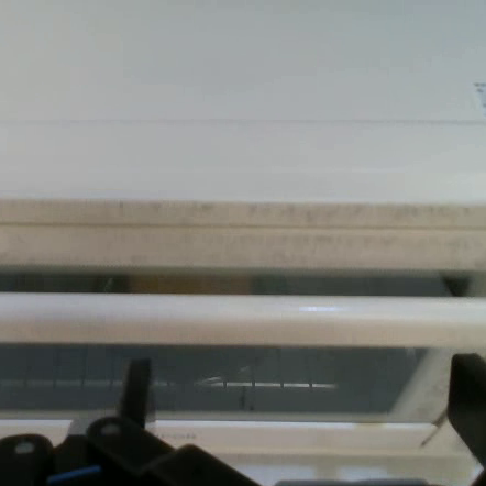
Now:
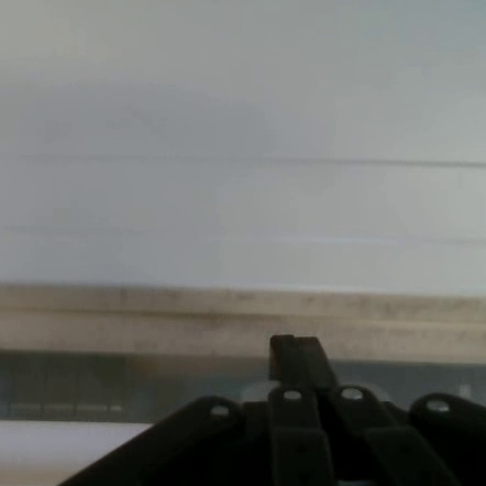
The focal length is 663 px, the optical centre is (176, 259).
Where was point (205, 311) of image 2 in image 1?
[180, 222]
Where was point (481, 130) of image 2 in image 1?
[378, 101]
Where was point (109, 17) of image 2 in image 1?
[109, 35]
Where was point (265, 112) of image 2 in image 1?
[223, 93]
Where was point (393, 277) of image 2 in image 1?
[311, 192]
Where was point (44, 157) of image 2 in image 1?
[64, 124]
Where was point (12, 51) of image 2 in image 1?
[39, 58]
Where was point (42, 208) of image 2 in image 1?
[63, 155]
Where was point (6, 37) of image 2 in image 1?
[34, 50]
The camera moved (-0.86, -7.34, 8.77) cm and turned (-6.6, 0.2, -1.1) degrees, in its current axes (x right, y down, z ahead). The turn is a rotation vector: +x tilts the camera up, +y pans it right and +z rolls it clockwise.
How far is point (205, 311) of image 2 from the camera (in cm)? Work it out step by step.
Same point in image 1: (180, 222)
Lens distortion: small
Corrected for the turn = (180, 222) rotated by (6.6, -0.2, 1.1) degrees = (179, 145)
Parallax in y = 145 - 311 = -166 px
Pixels from centre = 145 - 259 = -114 px
Depth = (focal length · move down - pixels from centre · move ahead) / parallax = (663 · (-7.34) - (-114) · 8.77) / (-166) = (-4866.42 - (-999.78)) / (-166) = -3866.64 / (-166) = 23.3 cm
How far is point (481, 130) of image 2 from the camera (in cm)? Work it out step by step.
Same point in image 1: (378, 101)
Lens distortion: small
Corrected for the turn = (378, 101) rotated by (6.6, -0.2, 1.1) degrees = (386, 22)
Parallax in y = 22 - 130 = -108 px
Pixels from centre = 22 - 259 = -237 px
Depth = (focal length · move down - pixels from centre · move ahead) / parallax = (663 · (-7.34) - (-237) · 8.77) / (-108) = (-4866.42 - (-2078.49)) / (-108) = -2787.93 / (-108) = 25.8 cm
